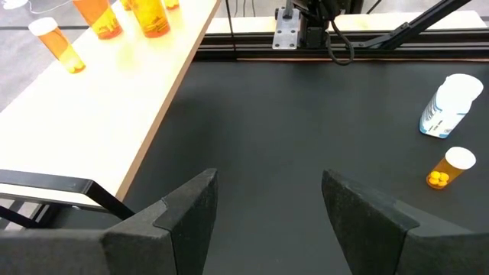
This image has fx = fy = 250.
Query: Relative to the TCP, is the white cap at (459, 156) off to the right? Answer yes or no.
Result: yes
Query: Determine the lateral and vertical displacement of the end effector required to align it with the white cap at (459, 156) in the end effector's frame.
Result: You'd move 23.1 cm to the right and 5.7 cm down.
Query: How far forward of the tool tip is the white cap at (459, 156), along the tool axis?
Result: Still 15.9 cm.
